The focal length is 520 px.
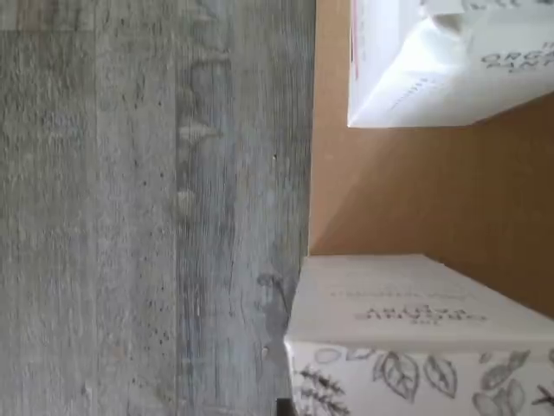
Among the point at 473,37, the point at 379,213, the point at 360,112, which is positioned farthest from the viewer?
the point at 379,213

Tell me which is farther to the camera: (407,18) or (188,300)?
(188,300)

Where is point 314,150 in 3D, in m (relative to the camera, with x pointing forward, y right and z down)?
(0.292, 0.017, -0.038)

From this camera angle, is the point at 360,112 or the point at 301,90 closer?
the point at 360,112

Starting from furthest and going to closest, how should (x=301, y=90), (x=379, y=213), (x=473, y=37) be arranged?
1. (x=301, y=90)
2. (x=379, y=213)
3. (x=473, y=37)

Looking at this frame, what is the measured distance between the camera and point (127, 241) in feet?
1.197

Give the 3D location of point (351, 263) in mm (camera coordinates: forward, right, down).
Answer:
(251, 32, 22)

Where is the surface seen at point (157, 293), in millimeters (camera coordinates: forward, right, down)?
(367, -89, 53)

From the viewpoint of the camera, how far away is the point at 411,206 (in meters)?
0.287

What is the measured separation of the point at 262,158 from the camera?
0.361 metres

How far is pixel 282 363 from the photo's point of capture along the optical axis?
36.9 cm

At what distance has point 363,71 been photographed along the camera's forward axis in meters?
0.206

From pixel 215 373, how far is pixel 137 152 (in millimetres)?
164

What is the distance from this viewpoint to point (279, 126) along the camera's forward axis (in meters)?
0.360

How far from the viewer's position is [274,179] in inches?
14.26

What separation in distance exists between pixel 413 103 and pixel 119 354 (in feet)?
0.902

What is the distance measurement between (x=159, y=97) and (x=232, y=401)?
21.8cm

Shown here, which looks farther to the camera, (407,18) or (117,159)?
(117,159)

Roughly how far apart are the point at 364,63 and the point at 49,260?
27.0 cm

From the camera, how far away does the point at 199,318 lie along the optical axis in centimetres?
36.8

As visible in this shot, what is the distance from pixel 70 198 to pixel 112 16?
5.01 inches

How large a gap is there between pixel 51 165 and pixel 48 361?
138 millimetres

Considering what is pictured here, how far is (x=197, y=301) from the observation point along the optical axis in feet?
1.204
